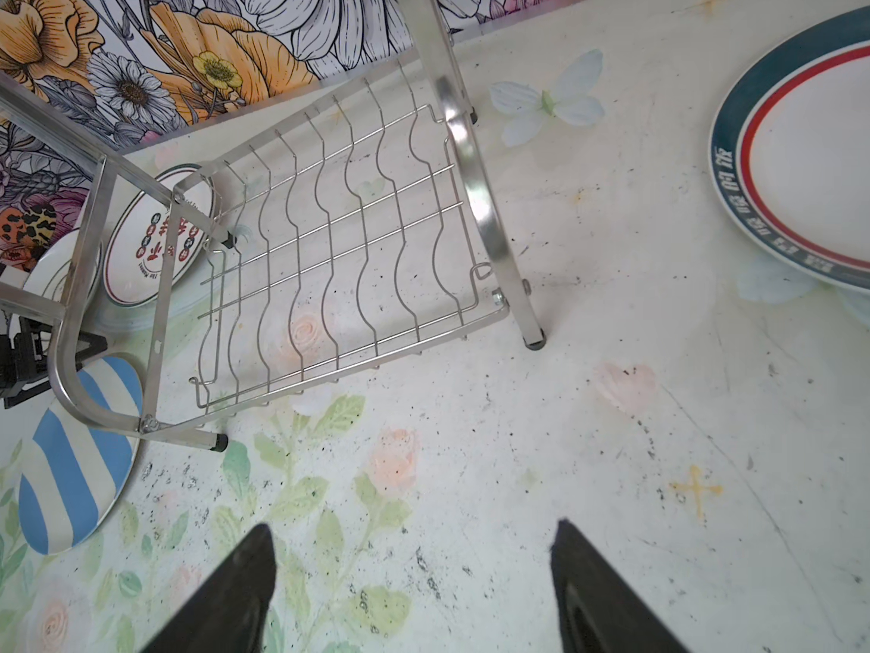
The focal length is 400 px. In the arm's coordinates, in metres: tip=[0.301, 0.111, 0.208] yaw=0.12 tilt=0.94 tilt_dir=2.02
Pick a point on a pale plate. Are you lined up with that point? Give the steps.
Pale plate: at (853, 142)
Where the gripper would land if lowered vertically: (537, 513)
Error right in the picture ≈ 0.225 m
Error up in the picture ≈ 0.212 m
Picture right, in the arm's axes = (cos(yaw), sin(yaw)) = (cos(0.12), sin(0.12)) = (0.993, 0.120)
Picture up, in the arm's axes = (-sin(yaw), cos(yaw)) = (-0.120, 0.993)
Move = error right · picture right + error up · picture up = 0.225 · (0.993, 0.120) + 0.212 · (-0.120, 0.993) = (0.198, 0.238) m
Target = tip + move = (0.301, 0.111) + (0.198, 0.238) = (0.499, 0.349) m
Length of the move = √(0.198² + 0.238²) = 0.310 m
Lined up (within 0.02 m)? 0.310 ≥ 0.02, so no
